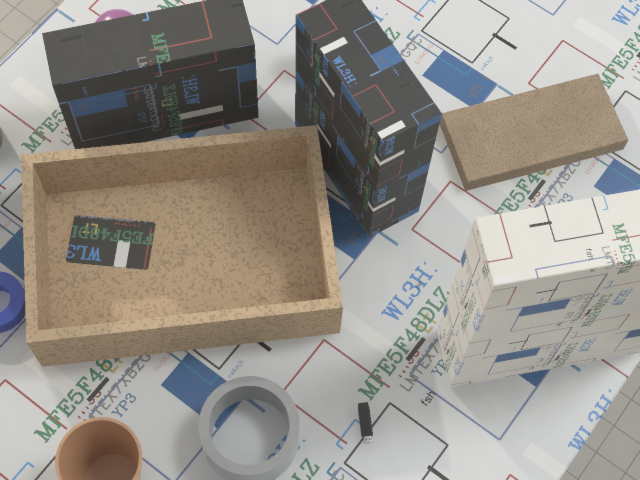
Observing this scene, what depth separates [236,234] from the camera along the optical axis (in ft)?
4.049

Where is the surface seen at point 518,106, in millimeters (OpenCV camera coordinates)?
(216, -145, 1280)

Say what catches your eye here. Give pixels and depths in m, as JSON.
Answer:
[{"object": "card", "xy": [110, 242], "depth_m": 1.227}]

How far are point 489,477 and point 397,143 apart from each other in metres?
0.340

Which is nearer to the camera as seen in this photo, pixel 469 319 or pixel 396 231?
pixel 469 319

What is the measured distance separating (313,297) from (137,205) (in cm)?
21.2

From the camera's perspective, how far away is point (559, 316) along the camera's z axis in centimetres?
102.8

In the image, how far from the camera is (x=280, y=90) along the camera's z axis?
1308mm

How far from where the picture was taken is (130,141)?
126.8 cm

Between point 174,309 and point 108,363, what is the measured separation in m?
0.085

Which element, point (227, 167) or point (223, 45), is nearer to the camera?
point (223, 45)

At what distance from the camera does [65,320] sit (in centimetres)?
119.2

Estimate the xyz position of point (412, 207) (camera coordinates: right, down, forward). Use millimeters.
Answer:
(97, -34, 1230)

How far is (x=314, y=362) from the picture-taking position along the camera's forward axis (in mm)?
1184

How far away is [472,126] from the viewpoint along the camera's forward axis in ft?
4.163

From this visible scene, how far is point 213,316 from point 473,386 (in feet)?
0.889

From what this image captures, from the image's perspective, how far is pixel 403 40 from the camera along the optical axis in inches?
52.67

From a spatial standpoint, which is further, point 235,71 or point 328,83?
point 235,71
